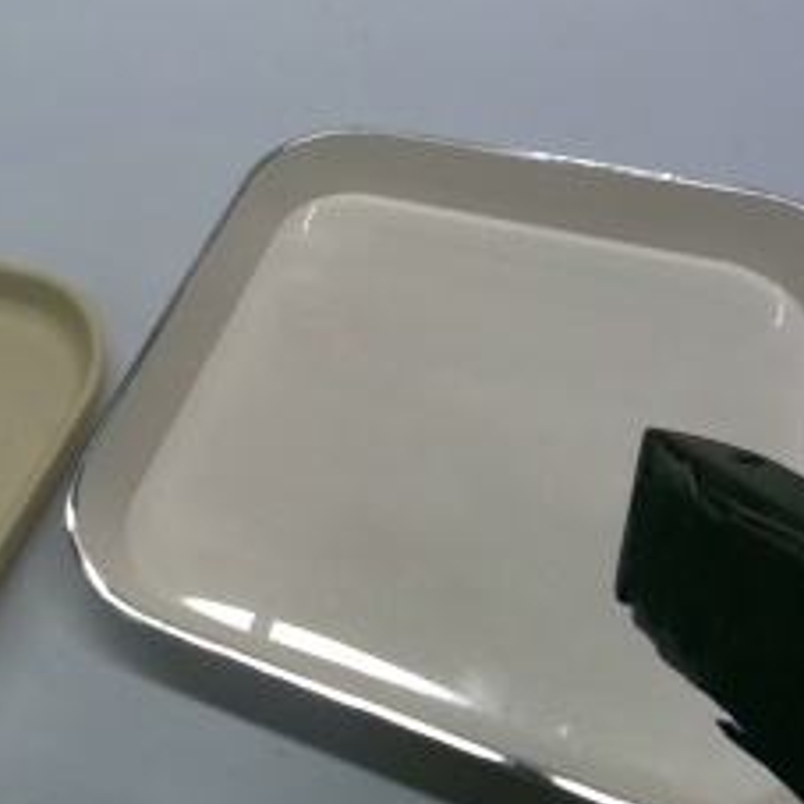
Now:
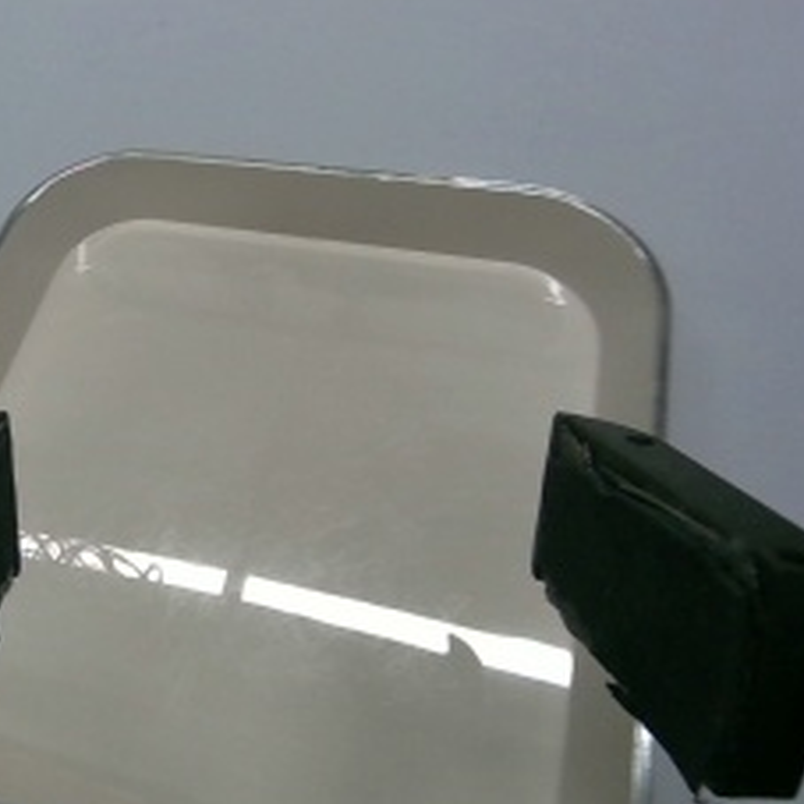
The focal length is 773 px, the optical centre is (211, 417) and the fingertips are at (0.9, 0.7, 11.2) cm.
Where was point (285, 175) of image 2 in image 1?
[510, 160]
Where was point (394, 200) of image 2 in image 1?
[616, 192]
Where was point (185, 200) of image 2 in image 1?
[403, 179]
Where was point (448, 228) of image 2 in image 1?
[663, 223]
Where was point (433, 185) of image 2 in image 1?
[659, 181]
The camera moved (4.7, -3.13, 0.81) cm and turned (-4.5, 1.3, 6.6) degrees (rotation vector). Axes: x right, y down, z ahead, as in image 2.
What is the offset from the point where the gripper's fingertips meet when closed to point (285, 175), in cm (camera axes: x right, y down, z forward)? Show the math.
In image 1: (510, 160)
Lens distortion: small
Corrected for the turn = (510, 160) rotated by (4.5, -1.3, -6.6) degrees = (463, 60)
Parallax in x = 463 − 285 = 178 px
Pixels from centre = 463 − 211 = 252 px
Depth = (focal length × move right − pixels from centre × move ahead) / parallax = (773 × 4.7 − 252 × 0.81) / 178 = (3633.1 − 204.12) / 178 = 3428.98 / 178 = 19.3 cm
Right of the camera = (x − centre x) × depth / focal length = (285 − 211) × 19.3 / 773 = 1.8 cm
Down from the camera = (y − centre y) × depth / focal length = (175 − 417) × 19.3 / 773 = -6.0 cm
Offset = (right, down, depth) − fingertips = (1.8, -6.0, 19.3) − (0.9, 0.7, 11.2) = (0.9, -6.7, 8.1) cm
Would closing now pinch that exact spot? no
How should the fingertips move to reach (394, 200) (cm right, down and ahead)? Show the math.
In image 1: (616, 192)
Lens distortion: small
Corrected for the turn = (616, 192) rotated by (4.5, -1.3, -6.6) degrees = (573, 82)
Parallax in x = 573 − 394 = 179 px
Pixels from centre = 573 − 211 = 362 px
Depth = (focal length × move right − pixels from centre × move ahead) / parallax = (773 × 4.7 − 362 × 0.81) / 179 = (3633.1 − 293.22) / 179 = 3339.88 / 179 = 18.7 cm
Right of the camera = (x − centre x) × depth / focal length = (394 − 211) × 18.7 / 773 = 4.4 cm
Down from the camera = (y − centre y) × depth / focal length = (200 − 417) × 18.7 / 773 = -5.2 cm
Offset = (right, down, depth) − fingertips = (4.4, -5.2, 18.7) − (0.9, 0.7, 11.2) = (3.5, -5.9, 7.5) cm
Would closing now pinch that exact spot? no
